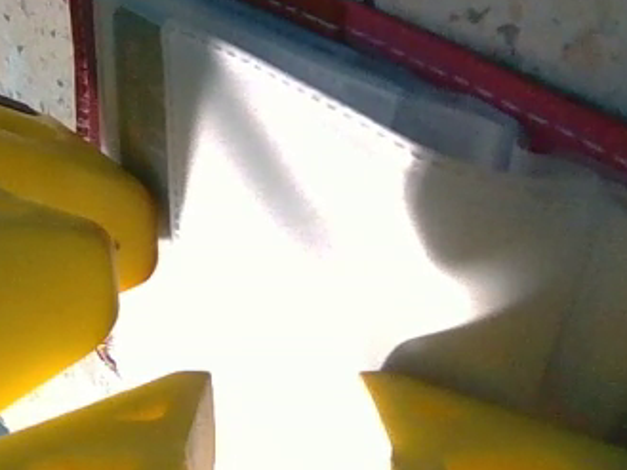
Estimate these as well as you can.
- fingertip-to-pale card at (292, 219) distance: 0.024m.
